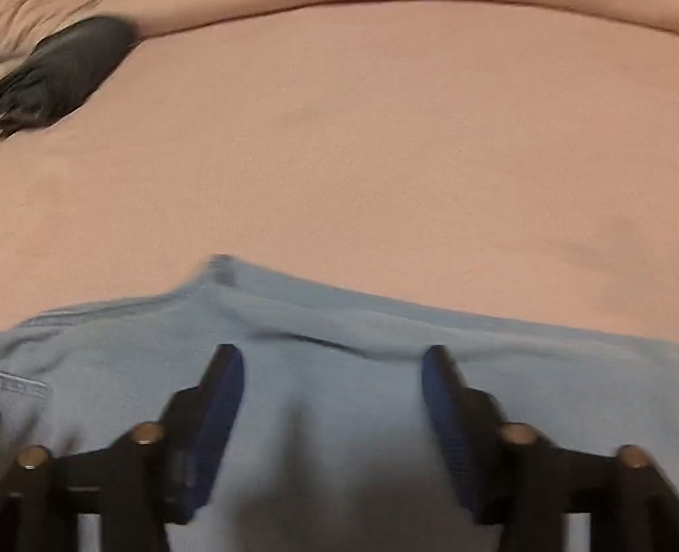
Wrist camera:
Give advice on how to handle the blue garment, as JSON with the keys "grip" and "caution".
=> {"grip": "pinch a raised fold or edge of the fabric between the fingers", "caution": "avoid grabbing the pink fabric underneath along with it"}
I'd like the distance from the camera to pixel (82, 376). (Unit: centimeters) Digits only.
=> 20.4
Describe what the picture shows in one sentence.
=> Two black gripper fingers are held over a blue denim garment lying on a soft pinkish-peach fabric surface, with a dark bundled object in the upper left corner.
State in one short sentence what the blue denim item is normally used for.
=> It is normally worn as clothing.
